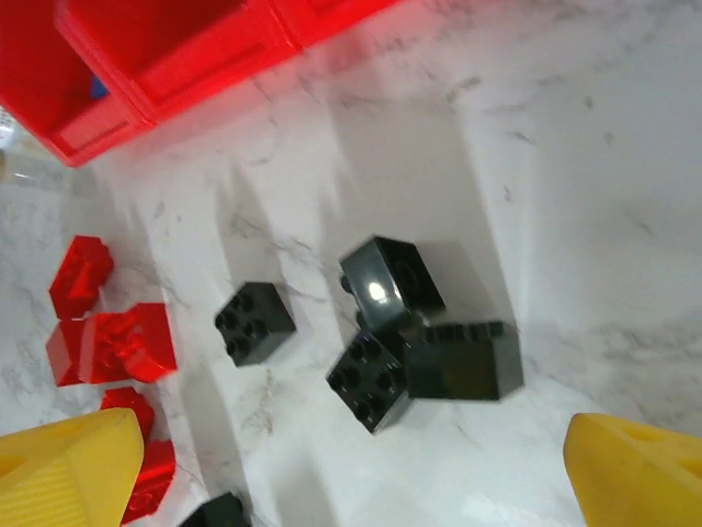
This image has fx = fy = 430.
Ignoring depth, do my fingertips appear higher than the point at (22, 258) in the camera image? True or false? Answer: False.
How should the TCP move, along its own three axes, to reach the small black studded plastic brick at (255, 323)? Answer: 4.8cm to the left, 4.0cm down and 10.8cm forward.
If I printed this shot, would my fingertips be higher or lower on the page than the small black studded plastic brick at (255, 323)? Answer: Lower.
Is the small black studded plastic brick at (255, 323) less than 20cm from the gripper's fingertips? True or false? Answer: True.
